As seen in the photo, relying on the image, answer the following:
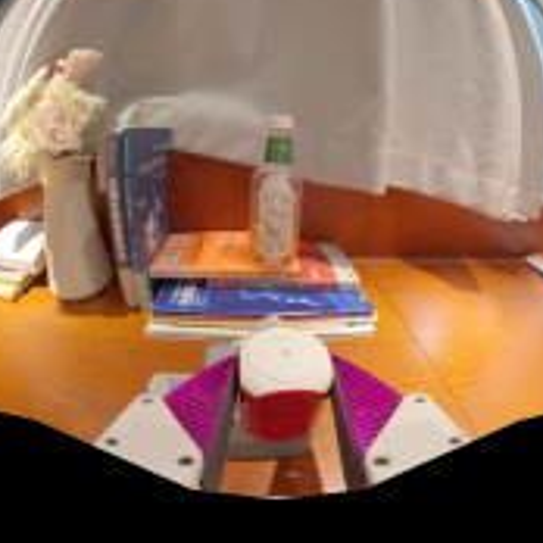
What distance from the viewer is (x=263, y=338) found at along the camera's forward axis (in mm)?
151

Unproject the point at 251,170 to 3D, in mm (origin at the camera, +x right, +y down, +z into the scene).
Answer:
(-35, -172, 443)

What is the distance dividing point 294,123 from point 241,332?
32.0 centimetres

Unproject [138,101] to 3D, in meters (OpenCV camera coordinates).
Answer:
(-0.232, -0.286, 0.359)

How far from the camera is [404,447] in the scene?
0.222 feet

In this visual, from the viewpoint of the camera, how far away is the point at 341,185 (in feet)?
1.171

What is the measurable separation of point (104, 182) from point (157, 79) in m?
0.207

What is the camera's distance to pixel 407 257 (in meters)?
0.548

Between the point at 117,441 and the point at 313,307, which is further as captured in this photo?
the point at 313,307

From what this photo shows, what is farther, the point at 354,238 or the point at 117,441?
the point at 354,238

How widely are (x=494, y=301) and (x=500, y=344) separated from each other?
0.490ft

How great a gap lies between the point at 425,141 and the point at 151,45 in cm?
54.3

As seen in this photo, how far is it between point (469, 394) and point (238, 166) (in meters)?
0.481

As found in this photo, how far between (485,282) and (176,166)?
26.45 inches

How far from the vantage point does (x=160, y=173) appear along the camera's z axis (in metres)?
0.374

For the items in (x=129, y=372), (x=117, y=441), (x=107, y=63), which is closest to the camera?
(x=117, y=441)

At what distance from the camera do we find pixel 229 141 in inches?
15.87

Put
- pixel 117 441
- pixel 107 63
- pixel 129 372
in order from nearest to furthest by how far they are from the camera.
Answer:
pixel 117 441 → pixel 129 372 → pixel 107 63

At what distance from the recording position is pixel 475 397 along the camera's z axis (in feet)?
0.723

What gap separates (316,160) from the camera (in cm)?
36.7

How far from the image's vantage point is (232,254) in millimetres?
400

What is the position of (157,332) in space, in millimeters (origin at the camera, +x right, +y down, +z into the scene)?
(-138, 76, 307)
